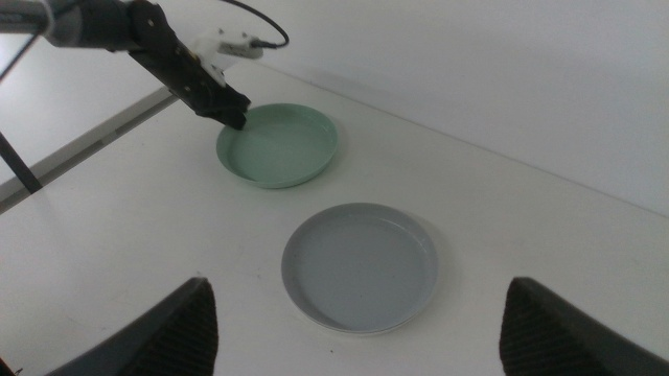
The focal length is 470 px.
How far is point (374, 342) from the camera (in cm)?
51.3
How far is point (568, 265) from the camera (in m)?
0.566
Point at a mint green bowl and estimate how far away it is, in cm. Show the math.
Pixel: (277, 153)
Opposite edges: (216, 145), (336, 145)
Size in the image = 336 - 216 = 120 px
Physical size: about 18.1 cm
Depth = focal length * physical size / size in the image = 470 * 18.1 / 120 = 70.9 cm
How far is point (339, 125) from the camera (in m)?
0.768
